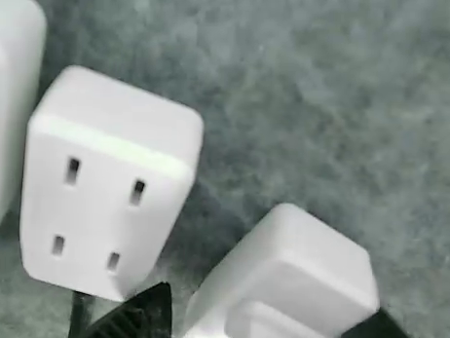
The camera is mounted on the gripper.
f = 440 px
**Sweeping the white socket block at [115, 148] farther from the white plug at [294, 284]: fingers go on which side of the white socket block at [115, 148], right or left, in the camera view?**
Right

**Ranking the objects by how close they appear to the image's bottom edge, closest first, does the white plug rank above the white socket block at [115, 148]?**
Yes

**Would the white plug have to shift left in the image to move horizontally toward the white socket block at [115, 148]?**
Yes

